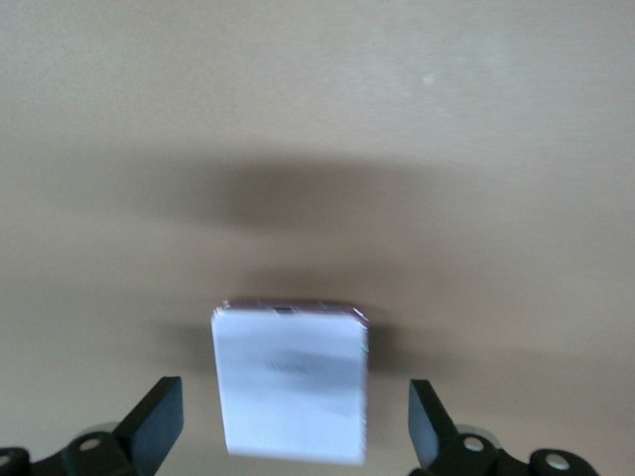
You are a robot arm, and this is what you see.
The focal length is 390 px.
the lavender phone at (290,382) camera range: 19 centimeters
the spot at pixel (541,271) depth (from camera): 18 centimeters
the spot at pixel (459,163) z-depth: 17 centimeters
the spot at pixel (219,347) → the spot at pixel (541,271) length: 15 centimeters
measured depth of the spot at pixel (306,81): 16 centimeters
